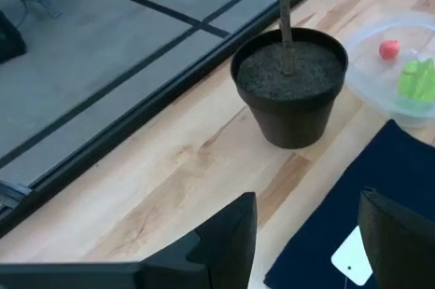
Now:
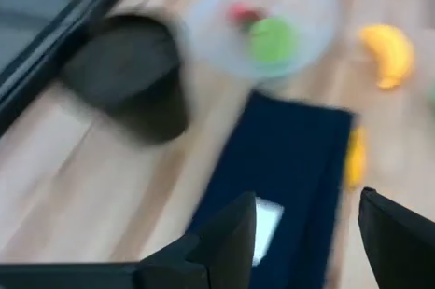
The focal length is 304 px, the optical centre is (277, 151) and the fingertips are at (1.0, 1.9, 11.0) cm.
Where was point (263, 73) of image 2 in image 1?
[401, 110]
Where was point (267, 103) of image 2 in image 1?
[399, 138]
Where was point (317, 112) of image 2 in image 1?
out of view
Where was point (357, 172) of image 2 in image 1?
out of view
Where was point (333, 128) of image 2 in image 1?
out of view
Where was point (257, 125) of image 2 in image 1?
[385, 156]
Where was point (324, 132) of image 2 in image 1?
out of view
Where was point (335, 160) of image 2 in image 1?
out of view
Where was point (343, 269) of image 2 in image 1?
out of view
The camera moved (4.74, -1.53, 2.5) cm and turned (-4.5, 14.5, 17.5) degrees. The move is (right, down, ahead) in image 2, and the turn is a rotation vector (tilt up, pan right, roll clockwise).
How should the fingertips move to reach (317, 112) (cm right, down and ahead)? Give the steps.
Match in image 1: out of view, so can't triangulate
Depth by eye: about 33.2 cm
Right of the camera = (x - centre x) * depth / focal length = (317 - 277) * 33.2 / 304 = 4.4 cm
Down from the camera = (y - centre y) * depth / focal length = (112 - 151) * 33.2 / 304 = -4.3 cm
From the fingertips = (right, down, depth) - fingertips = (4.4, -4.3, 33.2) - (1.0, 1.9, 11.0) = (3.4, -6.2, 22.2) cm
If I closed now, would that point be between the fingertips? no
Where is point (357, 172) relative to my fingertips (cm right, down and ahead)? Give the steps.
Match in image 1: out of view, so can't triangulate
Depth by eye: about 29.6 cm
Right of the camera = (x - centre x) * depth / focal length = (357 - 277) * 29.6 / 304 = 7.8 cm
Down from the camera = (y - centre y) * depth / focal length = (172 - 151) * 29.6 / 304 = 2.0 cm
From the fingertips = (right, down, depth) - fingertips = (7.8, 2.0, 29.6) - (1.0, 1.9, 11.0) = (6.8, 0.1, 18.6) cm
If I closed now, would that point be between the fingertips? no
